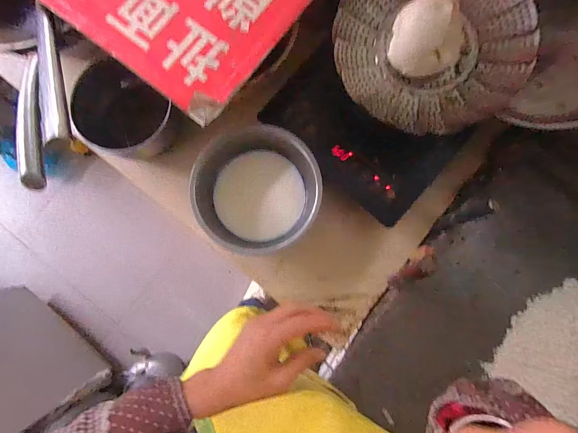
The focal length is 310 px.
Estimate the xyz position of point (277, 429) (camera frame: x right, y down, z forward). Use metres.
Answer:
(-0.009, 0.172, 0.245)

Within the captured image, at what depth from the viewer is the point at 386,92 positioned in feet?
1.45

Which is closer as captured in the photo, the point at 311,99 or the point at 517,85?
the point at 517,85

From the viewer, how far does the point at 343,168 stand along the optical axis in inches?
21.08

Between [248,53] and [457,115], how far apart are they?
29.3 centimetres

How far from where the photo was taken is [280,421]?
25.4 centimetres

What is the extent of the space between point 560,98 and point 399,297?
390 millimetres

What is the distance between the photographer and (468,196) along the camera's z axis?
1.787ft

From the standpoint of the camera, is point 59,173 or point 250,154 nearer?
point 250,154

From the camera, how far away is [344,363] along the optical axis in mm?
529

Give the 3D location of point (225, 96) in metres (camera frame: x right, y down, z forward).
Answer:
(-0.085, -0.158, 0.409)

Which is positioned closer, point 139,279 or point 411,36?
point 411,36

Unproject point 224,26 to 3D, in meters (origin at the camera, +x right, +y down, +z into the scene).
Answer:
(-0.088, -0.258, 0.423)

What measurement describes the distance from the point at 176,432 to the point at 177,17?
0.50 metres

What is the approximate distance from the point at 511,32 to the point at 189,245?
123.7 centimetres

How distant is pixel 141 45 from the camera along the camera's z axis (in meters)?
0.41

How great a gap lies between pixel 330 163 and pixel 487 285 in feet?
1.14

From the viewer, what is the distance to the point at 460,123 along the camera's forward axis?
1.395 ft

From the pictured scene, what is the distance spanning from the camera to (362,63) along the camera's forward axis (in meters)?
0.44

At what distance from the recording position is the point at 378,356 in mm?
531

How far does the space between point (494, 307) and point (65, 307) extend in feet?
5.50

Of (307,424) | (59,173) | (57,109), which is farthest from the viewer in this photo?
(59,173)

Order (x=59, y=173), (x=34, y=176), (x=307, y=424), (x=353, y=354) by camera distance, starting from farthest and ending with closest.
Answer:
(x=59, y=173), (x=353, y=354), (x=34, y=176), (x=307, y=424)
